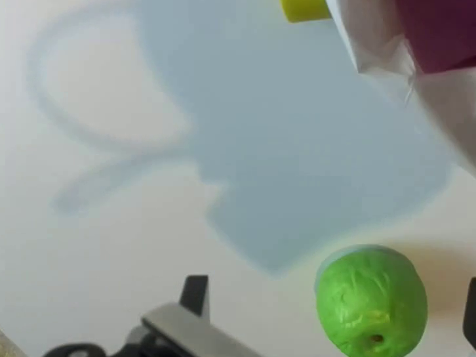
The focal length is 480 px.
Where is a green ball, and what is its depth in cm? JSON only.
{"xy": [370, 287], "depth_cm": 33.0}
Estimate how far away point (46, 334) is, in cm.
46.8
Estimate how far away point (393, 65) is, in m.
0.19
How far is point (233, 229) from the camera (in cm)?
37.8
